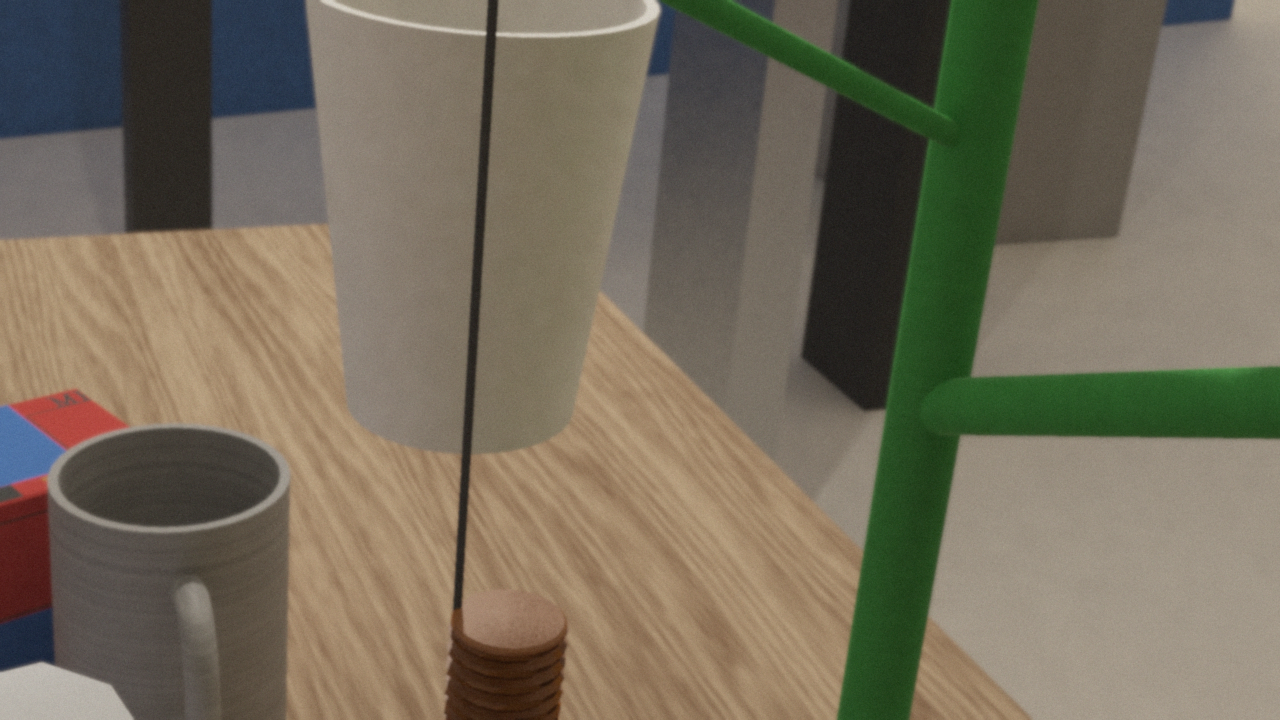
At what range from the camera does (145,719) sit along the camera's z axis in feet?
1.78

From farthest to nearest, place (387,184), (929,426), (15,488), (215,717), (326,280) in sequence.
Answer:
(326,280)
(15,488)
(215,717)
(387,184)
(929,426)

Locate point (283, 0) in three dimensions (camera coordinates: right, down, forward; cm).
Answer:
(-67.8, -68.4, 342.9)

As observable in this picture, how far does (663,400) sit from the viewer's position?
2.885 feet

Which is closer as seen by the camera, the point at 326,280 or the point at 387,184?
the point at 387,184

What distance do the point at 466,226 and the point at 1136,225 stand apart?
3084mm

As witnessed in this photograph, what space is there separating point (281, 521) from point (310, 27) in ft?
0.58

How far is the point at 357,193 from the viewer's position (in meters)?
0.43

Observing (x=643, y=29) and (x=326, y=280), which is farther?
(x=326, y=280)

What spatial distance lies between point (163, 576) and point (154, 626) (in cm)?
1.7

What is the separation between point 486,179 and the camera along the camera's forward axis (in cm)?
26.8

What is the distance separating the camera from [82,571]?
0.53 meters

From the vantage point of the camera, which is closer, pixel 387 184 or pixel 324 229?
pixel 387 184

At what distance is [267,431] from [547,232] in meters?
0.41

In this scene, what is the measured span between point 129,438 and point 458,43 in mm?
231

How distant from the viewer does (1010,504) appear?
224.9cm

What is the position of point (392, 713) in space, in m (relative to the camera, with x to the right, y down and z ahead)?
(-0.085, 0.122, 0.621)

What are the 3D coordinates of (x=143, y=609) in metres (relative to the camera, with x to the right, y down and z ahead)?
(-0.145, 0.073, 0.527)

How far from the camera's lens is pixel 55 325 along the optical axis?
0.90 meters

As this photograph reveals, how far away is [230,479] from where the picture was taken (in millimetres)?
584

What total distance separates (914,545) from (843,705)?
0.05 meters

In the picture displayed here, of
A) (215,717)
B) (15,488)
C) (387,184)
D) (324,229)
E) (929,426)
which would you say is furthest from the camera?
(324,229)

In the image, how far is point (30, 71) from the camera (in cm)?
319.0
